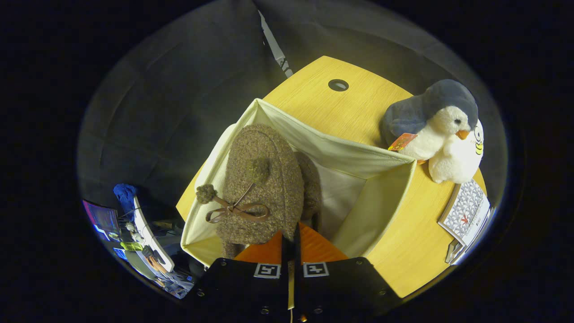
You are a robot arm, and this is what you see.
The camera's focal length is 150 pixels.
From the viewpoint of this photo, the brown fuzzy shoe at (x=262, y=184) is 12.7 centimetres away.
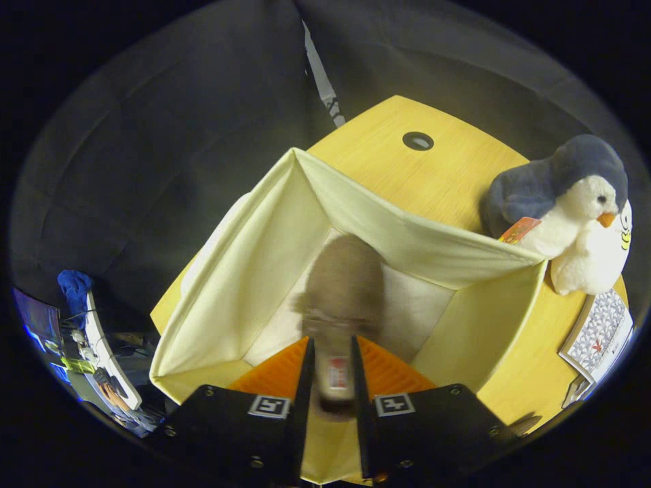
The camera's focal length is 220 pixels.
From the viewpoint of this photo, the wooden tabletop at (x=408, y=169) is 33.2 centimetres away.
